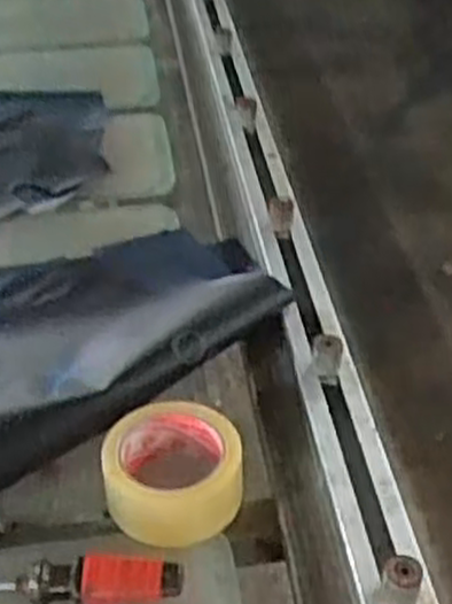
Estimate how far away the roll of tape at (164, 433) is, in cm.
71.0
